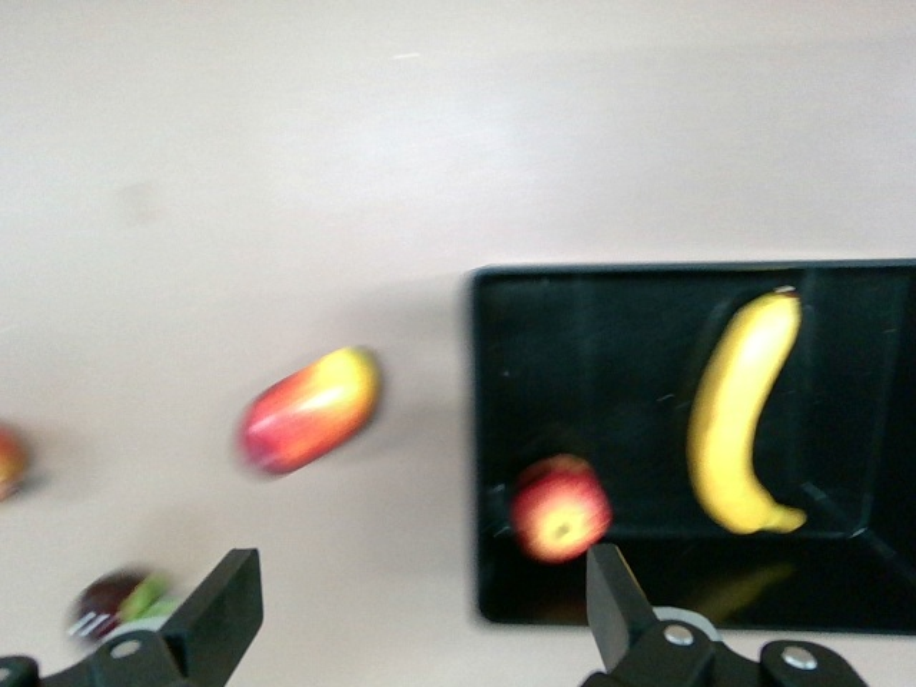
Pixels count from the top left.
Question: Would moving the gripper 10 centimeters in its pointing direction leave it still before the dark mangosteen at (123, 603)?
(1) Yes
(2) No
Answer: (1) Yes

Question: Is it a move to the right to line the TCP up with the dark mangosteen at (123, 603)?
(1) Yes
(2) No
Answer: (2) No

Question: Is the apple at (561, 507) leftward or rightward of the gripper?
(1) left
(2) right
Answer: (2) right

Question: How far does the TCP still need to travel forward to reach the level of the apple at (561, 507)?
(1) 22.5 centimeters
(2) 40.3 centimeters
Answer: (1) 22.5 centimeters

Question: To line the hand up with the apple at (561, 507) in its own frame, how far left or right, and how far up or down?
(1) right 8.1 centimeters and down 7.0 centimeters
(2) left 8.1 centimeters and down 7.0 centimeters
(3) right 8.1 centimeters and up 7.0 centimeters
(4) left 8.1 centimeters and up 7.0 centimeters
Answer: (1) right 8.1 centimeters and down 7.0 centimeters

